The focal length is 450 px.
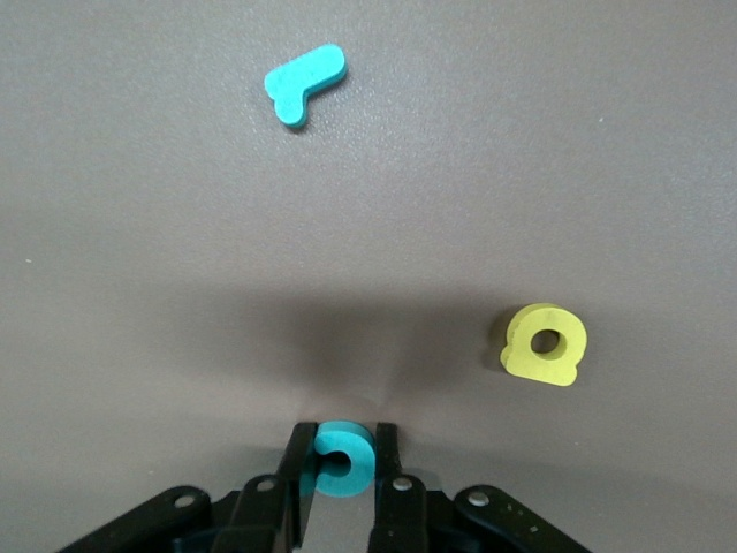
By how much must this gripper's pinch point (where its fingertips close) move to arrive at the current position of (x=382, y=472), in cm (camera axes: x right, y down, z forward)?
(1.3, -0.8, -3.8)

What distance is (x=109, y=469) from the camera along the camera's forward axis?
0.519 feet

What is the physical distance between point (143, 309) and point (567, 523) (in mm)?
168

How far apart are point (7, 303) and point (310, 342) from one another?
0.338ft

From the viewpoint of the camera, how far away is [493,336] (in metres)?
0.15

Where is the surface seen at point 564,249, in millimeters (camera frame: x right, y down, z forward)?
(63, -11, 147)

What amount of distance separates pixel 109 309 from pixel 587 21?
0.18 meters

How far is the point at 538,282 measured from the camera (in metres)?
0.15

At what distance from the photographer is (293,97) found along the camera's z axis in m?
0.13

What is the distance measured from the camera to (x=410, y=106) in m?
0.14

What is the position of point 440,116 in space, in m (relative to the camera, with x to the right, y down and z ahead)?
(0.022, -0.052, 0.140)

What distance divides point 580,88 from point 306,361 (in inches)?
4.92

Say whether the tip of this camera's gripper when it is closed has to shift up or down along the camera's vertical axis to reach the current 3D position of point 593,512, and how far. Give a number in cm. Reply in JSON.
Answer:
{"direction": "down", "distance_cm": 2.1}

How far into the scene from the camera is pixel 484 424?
0.16m

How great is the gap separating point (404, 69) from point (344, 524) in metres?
0.16

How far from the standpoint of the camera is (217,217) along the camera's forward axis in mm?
145

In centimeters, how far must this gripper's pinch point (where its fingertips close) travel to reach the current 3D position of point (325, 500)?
1.9

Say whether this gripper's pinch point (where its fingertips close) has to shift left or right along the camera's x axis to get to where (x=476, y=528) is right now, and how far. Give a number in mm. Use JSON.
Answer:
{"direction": "right", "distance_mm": 34}

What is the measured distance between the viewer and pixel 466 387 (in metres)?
0.15

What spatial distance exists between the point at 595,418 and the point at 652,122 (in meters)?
0.10

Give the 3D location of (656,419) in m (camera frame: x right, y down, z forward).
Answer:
(0.100, 0.049, 0.155)

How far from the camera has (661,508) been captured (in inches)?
6.30
